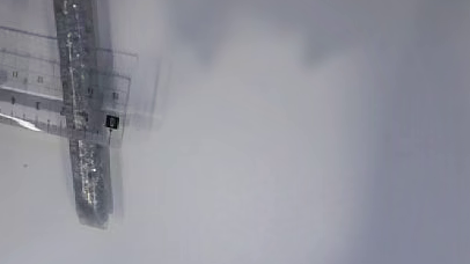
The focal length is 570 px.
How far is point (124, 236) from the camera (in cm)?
25.9
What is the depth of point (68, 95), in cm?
22.6
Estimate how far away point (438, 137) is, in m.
0.232
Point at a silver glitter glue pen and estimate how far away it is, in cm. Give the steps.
Pixel: (73, 17)
Endpoints: (62, 88), (99, 84)
Apparent size = √((99 - 62)² + (88 - 84)²) = 37 px
Actual size ≈ 1.4 cm
Distance = focal length × actual size / apparent size = 570 × 1.4 / 37 = 21.6 cm
